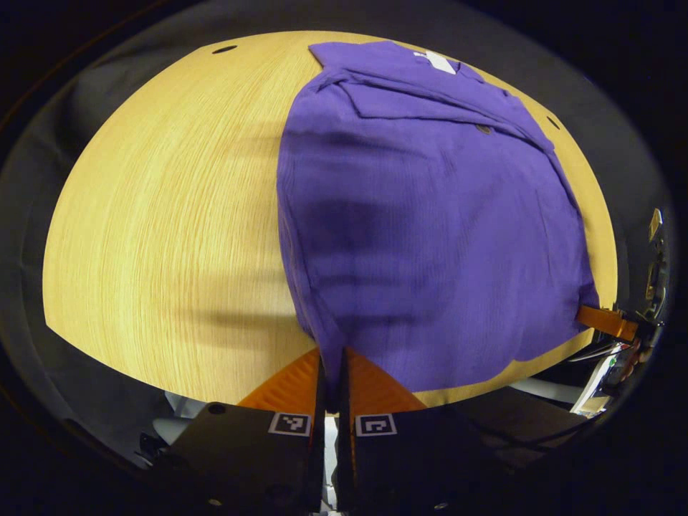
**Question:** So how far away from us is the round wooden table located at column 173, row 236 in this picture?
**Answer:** approximately 16.8 centimetres

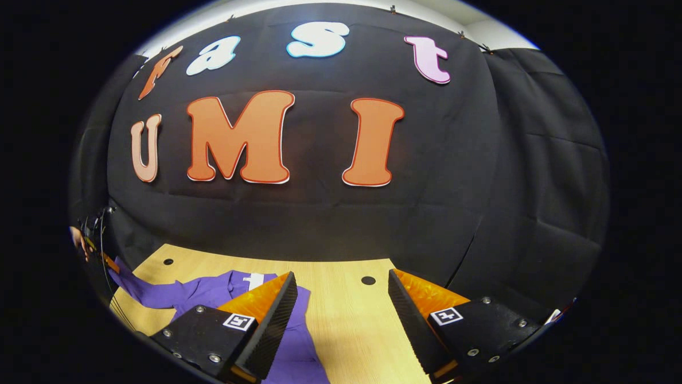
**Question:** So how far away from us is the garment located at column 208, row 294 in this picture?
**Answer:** approximately 36.1 centimetres

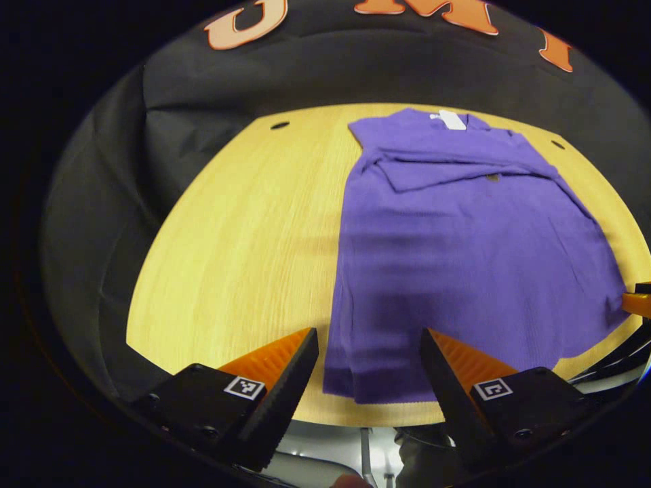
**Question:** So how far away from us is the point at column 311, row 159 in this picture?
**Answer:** approximately 38.4 centimetres

